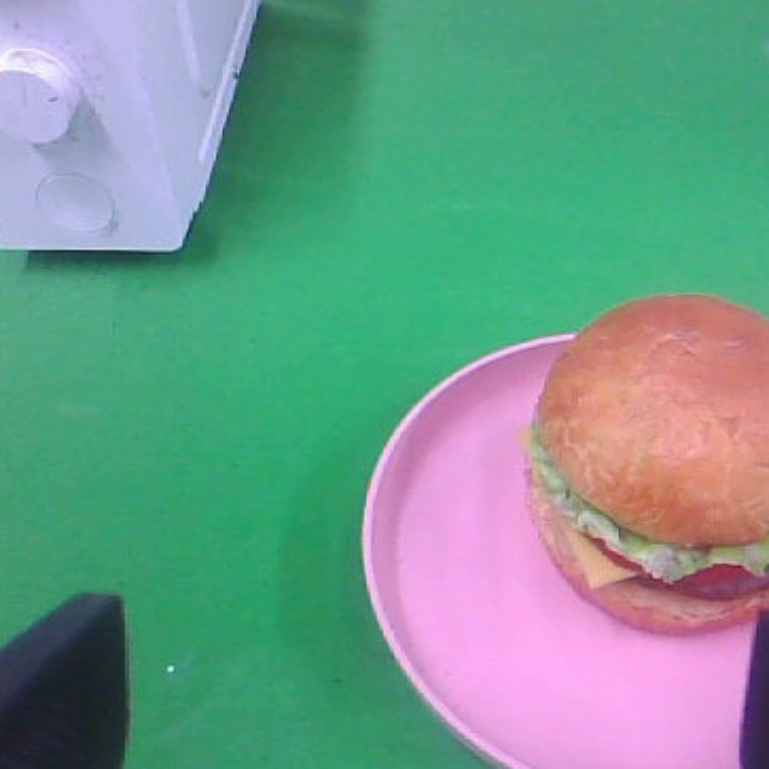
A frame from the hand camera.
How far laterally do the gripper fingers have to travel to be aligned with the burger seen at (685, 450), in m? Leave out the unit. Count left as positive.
-0.076

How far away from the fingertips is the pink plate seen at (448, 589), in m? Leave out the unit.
0.275

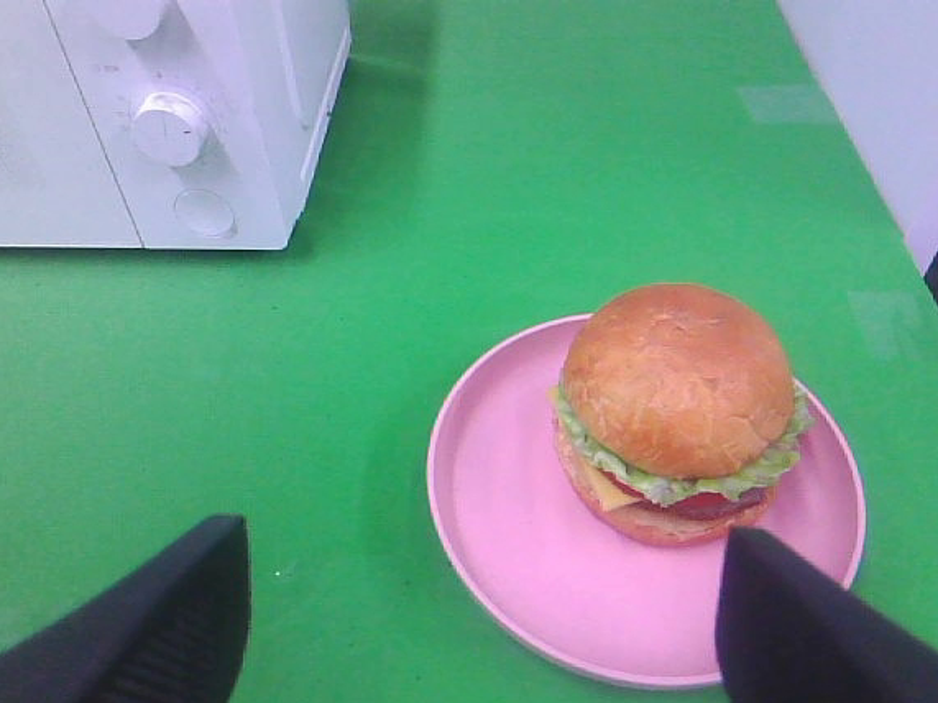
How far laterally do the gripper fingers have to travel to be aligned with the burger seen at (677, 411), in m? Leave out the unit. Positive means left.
-0.076

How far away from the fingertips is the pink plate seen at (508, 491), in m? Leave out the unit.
0.282

